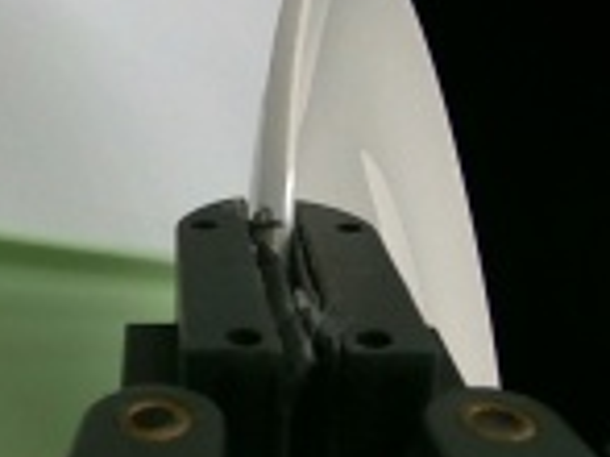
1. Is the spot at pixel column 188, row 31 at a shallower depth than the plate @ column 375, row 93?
No
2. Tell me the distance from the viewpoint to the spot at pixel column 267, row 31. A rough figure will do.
The depth is 549 millimetres.
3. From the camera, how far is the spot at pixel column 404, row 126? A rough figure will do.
The depth is 247 millimetres.
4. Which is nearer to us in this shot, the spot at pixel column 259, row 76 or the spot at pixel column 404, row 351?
That would be the spot at pixel column 404, row 351.
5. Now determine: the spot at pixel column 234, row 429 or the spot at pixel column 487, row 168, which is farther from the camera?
The spot at pixel column 487, row 168, by depth.
